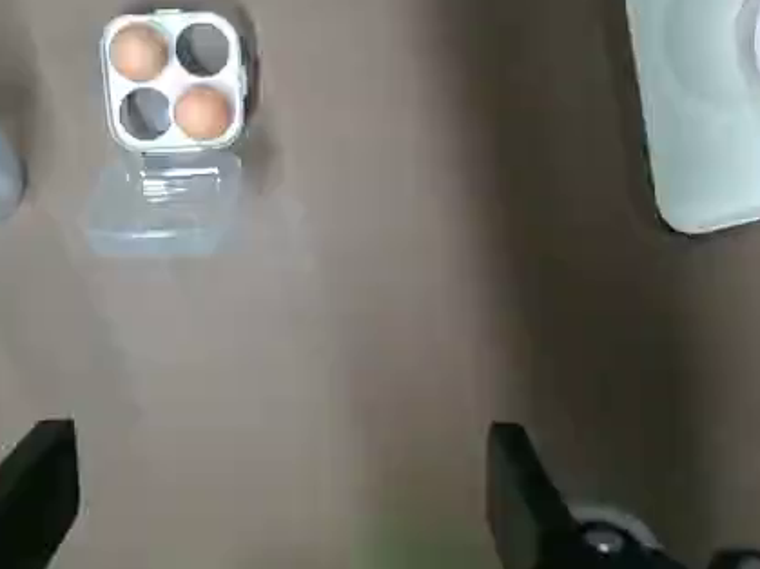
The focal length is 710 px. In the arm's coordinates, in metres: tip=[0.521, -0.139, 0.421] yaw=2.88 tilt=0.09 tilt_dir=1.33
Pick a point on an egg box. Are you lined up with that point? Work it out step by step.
Egg box: at (173, 64)
Going straight down, the gripper lands at: (321, 154)
Offset right in the picture ≈ -0.109 m
Offset up in the picture ≈ 0.073 m
Picture right, in the arm's axes = (cos(yaw), sin(yaw)) = (cos(2.88), sin(2.88)) = (-0.966, 0.259)
Picture up, in the arm's axes = (-sin(yaw), cos(yaw)) = (-0.259, -0.966)
Move = offset right * picture right + offset up * picture up = -0.109 * (-0.966, 0.259) + 0.073 * (-0.259, -0.966) = (0.086, -0.099) m
New position = tip + move = (0.521, -0.139) + (0.086, -0.099) = (0.607, -0.238) m
Length of the move = sqrt(0.086^2 + (-0.099)^2) = 0.131 m
Lined up (within 0.02 m)? 0.131 >= 0.02, so no
